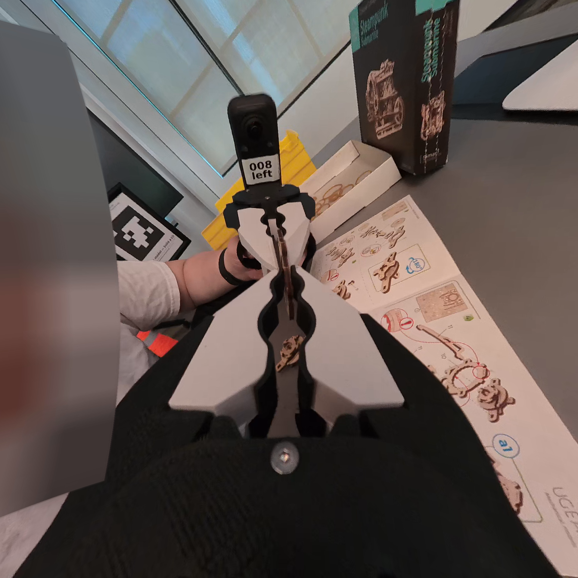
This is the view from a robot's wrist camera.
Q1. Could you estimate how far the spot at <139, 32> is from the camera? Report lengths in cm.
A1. Depth: 217.5 centimeters.

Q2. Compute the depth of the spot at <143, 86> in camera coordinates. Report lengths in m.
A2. I'd say 2.388 meters.

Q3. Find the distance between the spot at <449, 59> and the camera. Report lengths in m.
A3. About 0.221 meters from the camera.

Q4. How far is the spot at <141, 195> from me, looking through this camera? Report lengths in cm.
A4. I'd estimate 136.7 centimeters.

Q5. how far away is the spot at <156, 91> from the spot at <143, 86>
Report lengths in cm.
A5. It comes to 11.4 centimeters.

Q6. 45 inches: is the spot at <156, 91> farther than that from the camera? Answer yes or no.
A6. Yes.

